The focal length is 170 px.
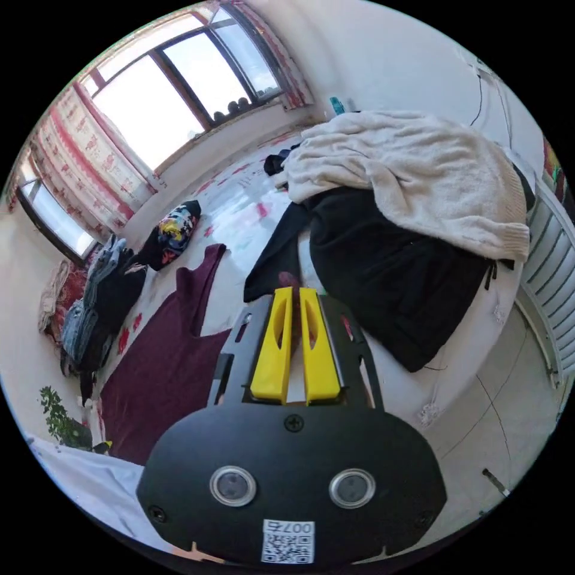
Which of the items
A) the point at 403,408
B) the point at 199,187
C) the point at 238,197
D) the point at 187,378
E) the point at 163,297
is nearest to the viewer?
the point at 403,408

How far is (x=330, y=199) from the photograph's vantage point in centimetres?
33.6

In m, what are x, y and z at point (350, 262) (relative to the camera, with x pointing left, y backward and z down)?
(-0.105, -0.260, -0.049)

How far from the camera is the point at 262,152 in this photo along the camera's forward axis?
1.09m

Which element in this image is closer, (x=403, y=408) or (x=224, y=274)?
(x=403, y=408)

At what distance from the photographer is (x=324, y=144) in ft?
1.41

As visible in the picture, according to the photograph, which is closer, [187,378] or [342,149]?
[187,378]

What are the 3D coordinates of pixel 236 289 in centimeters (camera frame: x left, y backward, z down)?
(11.4, -37.6, -0.5)

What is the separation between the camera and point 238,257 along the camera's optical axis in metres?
0.44

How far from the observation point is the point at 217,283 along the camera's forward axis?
1.359ft

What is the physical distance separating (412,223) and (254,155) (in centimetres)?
145.3

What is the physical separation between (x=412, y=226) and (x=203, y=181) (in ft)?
5.99

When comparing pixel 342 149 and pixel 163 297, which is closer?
pixel 342 149

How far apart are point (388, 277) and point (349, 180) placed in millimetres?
277

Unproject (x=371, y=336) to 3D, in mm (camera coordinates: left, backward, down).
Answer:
(-123, -221, 64)

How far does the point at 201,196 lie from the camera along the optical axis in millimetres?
1021

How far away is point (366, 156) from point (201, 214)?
81.5 cm

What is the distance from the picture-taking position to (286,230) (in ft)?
1.26

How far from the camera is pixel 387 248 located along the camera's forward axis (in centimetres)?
25.1

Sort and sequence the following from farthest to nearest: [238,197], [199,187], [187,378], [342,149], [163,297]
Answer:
[199,187], [238,197], [163,297], [342,149], [187,378]

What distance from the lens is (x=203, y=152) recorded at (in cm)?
123.4

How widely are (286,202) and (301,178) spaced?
0.09 meters

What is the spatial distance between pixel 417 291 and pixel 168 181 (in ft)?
6.77
